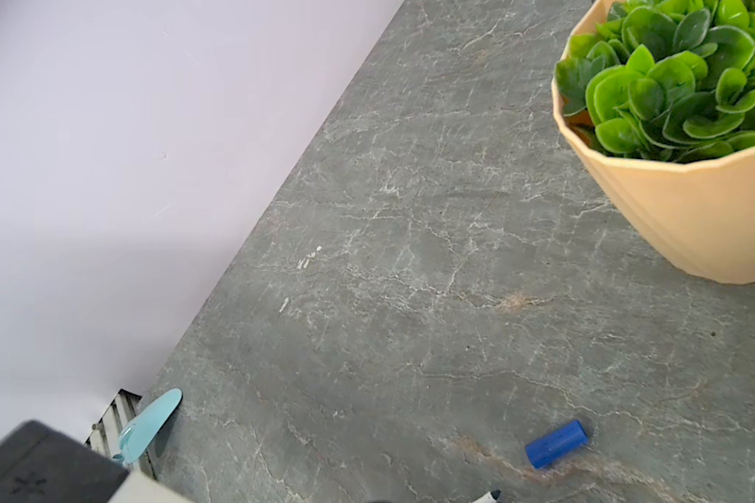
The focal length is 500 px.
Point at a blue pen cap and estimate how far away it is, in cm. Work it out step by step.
Position in the image: (551, 447)
Edges: (528, 459), (583, 430)
Apparent size = √((583 − 528)² + (459 − 430)²) = 62 px
True size ≈ 3.4 cm
Distance = focal length × true size ÷ apparent size = 500 × 3.4 ÷ 62 = 27.4 cm
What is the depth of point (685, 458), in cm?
25.0
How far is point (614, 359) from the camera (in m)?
0.29
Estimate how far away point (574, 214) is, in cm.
35.7
